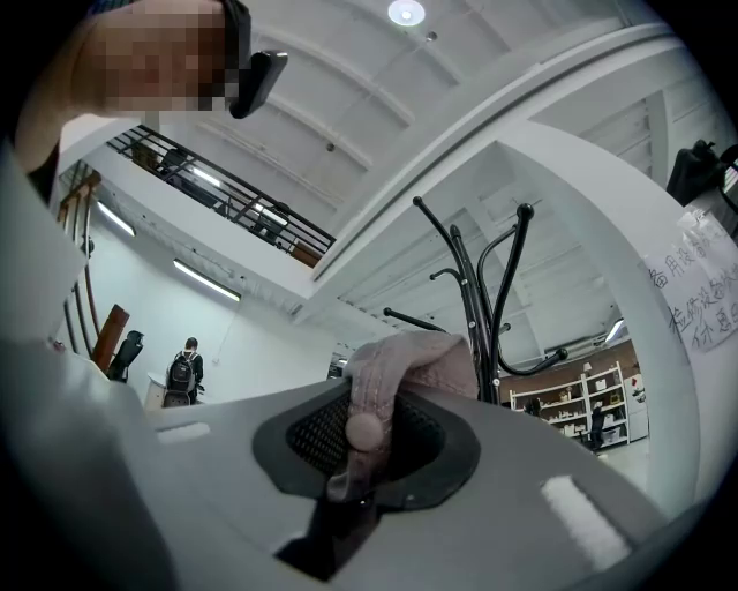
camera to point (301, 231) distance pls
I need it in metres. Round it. approx. 2.6 m
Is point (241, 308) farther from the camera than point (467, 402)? yes
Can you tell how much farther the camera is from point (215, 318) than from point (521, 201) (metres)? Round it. approx. 1.3 m
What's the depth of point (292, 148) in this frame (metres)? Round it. approx. 3.1 m
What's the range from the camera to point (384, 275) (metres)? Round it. approx. 1.9 m
